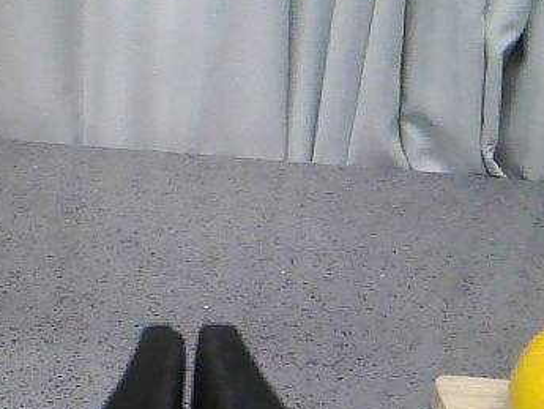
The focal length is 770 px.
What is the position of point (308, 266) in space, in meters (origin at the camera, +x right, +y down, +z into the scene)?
(0.026, 0.045, 0.578)

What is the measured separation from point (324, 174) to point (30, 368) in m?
0.363

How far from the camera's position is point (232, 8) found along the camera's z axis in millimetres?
674

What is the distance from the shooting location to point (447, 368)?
1.610ft

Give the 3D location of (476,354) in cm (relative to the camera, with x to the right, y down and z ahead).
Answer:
(12.6, 9.2, 50.8)

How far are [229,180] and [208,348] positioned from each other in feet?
1.937

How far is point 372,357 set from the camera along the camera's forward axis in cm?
49.1

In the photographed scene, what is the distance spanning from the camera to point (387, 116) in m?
0.729

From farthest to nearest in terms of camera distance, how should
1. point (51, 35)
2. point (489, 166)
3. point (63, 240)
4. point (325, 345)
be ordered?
point (489, 166) > point (51, 35) > point (63, 240) > point (325, 345)

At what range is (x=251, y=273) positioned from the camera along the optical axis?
1.829 ft

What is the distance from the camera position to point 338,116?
2.390 feet

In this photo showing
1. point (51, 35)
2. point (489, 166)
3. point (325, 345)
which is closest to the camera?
point (325, 345)

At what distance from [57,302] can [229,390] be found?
430 mm

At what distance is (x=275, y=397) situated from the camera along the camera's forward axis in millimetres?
94

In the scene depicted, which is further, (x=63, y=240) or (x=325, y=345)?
(x=63, y=240)

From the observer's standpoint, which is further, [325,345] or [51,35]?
[51,35]

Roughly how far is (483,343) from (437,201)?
20.5 cm

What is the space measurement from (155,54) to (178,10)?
0.048 m

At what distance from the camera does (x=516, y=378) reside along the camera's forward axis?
39.5 cm

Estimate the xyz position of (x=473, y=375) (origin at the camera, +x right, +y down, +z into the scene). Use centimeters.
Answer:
(11.9, 10.1, 48.9)

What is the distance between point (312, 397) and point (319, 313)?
0.083m

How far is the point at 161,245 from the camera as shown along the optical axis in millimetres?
578

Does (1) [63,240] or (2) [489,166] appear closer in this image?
(1) [63,240]
